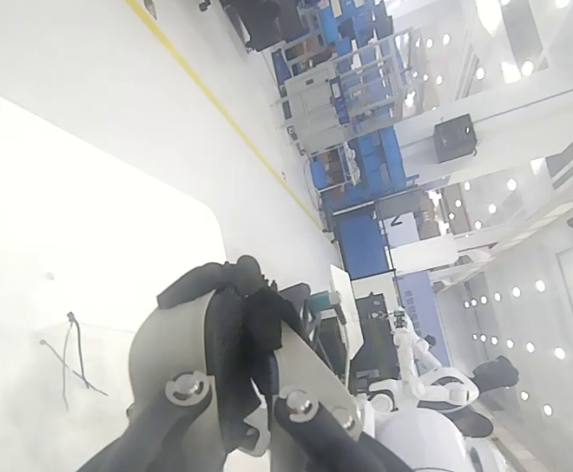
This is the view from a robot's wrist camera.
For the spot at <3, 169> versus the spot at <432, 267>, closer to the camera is the spot at <3, 169>.
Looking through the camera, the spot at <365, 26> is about 18.6 feet away.
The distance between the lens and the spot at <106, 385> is 1.3 feet.
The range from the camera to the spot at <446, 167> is 19.2 feet.
